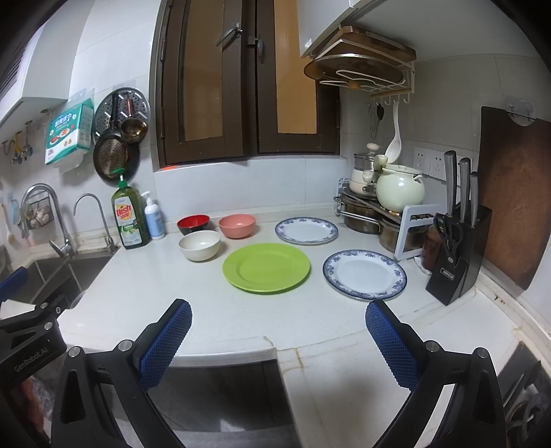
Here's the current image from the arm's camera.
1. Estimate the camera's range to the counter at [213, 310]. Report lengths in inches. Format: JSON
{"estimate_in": 15.3}
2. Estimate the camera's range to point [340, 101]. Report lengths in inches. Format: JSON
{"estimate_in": 28.2}
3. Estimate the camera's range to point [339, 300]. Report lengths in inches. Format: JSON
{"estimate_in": 16.0}
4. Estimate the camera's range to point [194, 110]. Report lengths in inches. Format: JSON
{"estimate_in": 24.9}
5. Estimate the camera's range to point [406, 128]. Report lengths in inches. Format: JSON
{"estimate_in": 22.7}
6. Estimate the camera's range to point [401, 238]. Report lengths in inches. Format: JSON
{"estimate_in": 18.9}
